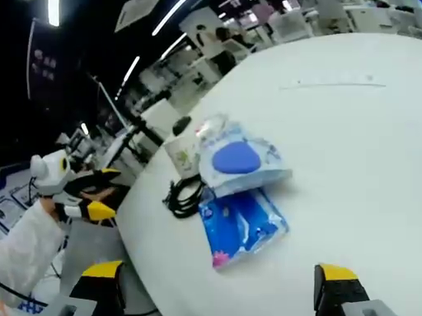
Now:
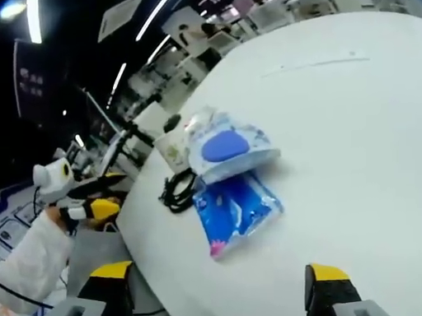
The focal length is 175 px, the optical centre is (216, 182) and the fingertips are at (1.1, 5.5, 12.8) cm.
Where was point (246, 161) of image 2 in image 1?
[258, 178]
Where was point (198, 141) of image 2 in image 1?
[209, 149]
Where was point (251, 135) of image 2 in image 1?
[263, 150]
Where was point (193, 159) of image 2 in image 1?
[203, 167]
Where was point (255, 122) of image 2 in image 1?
[268, 134]
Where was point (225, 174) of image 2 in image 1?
[237, 188]
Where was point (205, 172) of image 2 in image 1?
[218, 185]
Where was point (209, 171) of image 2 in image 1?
[222, 185]
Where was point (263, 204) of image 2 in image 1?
[270, 222]
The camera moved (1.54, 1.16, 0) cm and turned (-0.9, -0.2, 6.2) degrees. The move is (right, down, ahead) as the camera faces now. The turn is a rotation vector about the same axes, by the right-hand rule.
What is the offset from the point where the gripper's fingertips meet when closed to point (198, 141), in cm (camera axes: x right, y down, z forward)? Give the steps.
Match in image 1: (209, 149)
Lens distortion: small
Without the rotation = (209, 149) rotated by (0.9, 0.2, -6.2) degrees = (206, 147)
Disparity in x = 206 - 198 = 8 px, too small to triangulate
Depth ≈ 34.1 cm
Right of the camera ≈ -3.7 cm
Down from the camera ≈ -8.2 cm
From the fingertips = (right, down, depth) - fingertips = (-3.7, -8.2, 34.1) - (1.1, 5.5, 12.8) = (-4.8, -13.7, 21.3) cm
Between the fingers? no
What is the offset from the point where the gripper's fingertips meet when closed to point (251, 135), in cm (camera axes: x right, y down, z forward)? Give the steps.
Match in image 1: (263, 150)
Lens distortion: small
Without the rotation = (263, 150) rotated by (0.9, 0.2, -6.2) degrees = (260, 142)
Disparity in x = 260 - 251 = 9 px, too small to triangulate
Depth ≈ 28.9 cm
Right of the camera ≈ 6.1 cm
Down from the camera ≈ -8.2 cm
From the fingertips = (right, down, depth) - fingertips = (6.1, -8.2, 28.9) - (1.1, 5.5, 12.8) = (5.0, -13.7, 16.1) cm
Between the fingers? no
